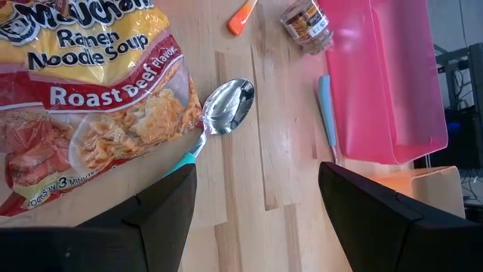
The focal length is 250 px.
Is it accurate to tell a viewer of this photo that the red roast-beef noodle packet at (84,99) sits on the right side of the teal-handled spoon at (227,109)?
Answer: no
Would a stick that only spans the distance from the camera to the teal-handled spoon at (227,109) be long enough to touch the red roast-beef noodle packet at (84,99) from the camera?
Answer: yes
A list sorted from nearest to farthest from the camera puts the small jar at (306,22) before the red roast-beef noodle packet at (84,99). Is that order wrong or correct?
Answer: wrong
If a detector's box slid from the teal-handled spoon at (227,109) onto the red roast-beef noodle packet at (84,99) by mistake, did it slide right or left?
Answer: left
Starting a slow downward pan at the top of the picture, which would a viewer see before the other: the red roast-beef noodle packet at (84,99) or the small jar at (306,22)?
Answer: the small jar
